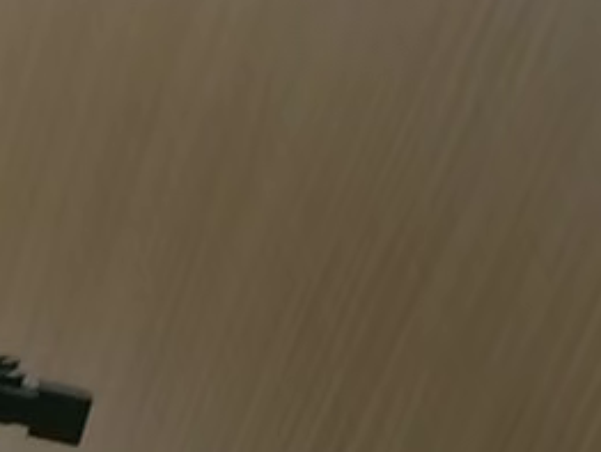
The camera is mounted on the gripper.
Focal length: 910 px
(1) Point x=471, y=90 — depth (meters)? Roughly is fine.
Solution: 0.40 meters
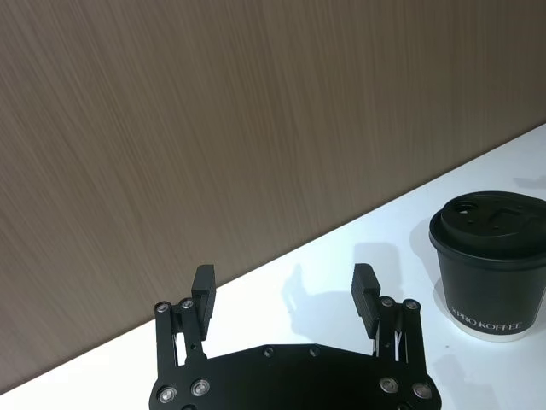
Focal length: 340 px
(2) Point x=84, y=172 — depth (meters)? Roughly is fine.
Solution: 0.33 meters
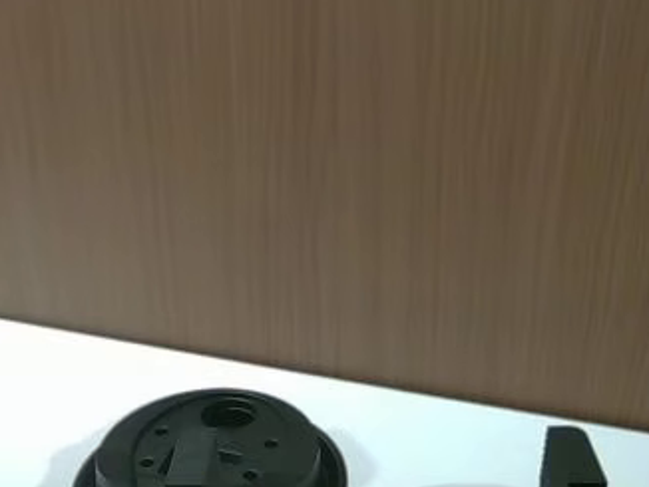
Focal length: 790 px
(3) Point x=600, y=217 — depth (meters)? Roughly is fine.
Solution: 0.41 meters
